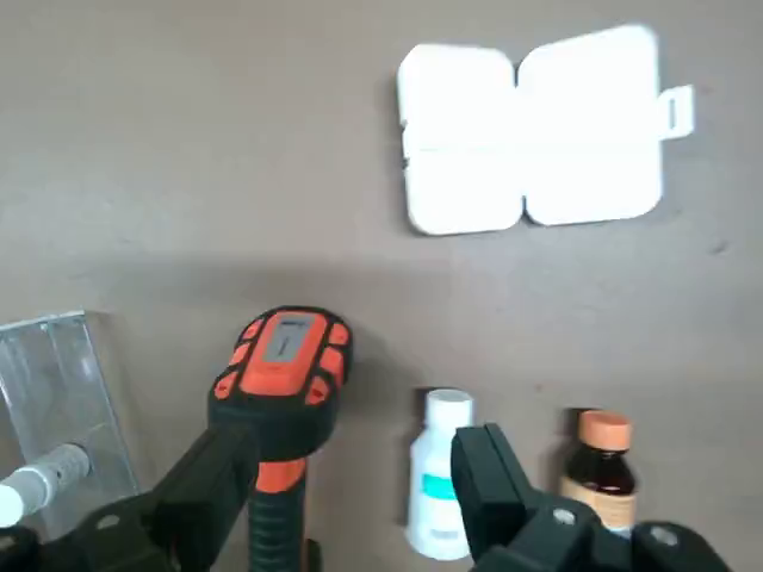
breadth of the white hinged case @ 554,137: 4.2 inches
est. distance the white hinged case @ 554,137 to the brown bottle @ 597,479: 8.3 inches
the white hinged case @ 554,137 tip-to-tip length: 6.4 inches
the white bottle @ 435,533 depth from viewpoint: 11.1 inches
